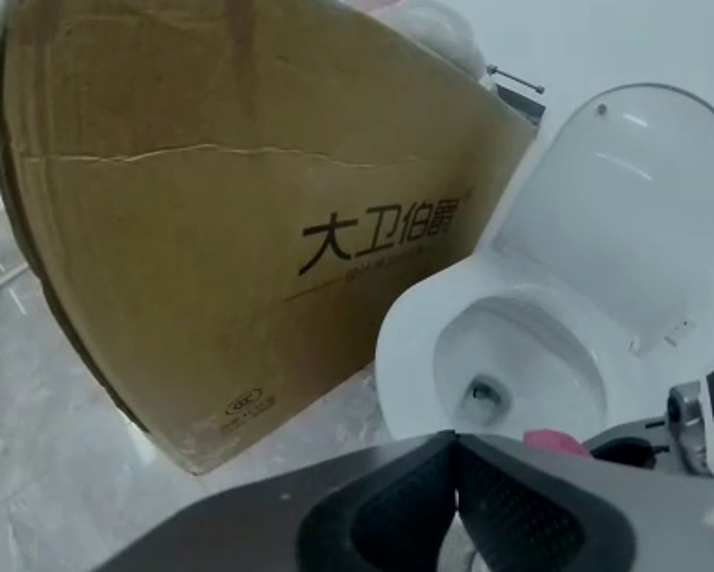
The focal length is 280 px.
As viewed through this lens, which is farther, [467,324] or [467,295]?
[467,324]

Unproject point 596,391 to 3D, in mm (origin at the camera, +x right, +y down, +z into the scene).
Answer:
(345, 162, 296)

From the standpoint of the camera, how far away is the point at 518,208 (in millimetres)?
422

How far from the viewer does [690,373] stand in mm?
368

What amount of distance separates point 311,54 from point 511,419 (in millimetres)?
605

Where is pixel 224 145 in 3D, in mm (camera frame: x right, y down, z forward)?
(-100, -100, 196)

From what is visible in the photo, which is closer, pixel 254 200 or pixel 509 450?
pixel 509 450

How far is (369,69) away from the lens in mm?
216

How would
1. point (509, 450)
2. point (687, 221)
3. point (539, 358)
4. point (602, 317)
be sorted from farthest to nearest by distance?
point (539, 358) > point (602, 317) > point (687, 221) > point (509, 450)

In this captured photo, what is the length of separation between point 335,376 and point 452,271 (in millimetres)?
360

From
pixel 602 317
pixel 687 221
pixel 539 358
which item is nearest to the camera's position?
pixel 687 221

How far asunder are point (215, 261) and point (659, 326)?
0.620m

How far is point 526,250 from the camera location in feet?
1.424

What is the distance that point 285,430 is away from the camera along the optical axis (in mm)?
553

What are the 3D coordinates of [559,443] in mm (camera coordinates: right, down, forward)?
(124, 105, 132)

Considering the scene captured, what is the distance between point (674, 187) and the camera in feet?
0.749

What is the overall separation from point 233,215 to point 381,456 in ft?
0.727

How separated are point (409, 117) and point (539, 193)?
0.269m

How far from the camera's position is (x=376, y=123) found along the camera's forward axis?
26.8 cm

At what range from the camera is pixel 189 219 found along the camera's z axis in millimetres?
214

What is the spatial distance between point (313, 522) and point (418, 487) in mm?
39

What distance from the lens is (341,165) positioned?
281 millimetres

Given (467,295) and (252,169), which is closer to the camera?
(252,169)
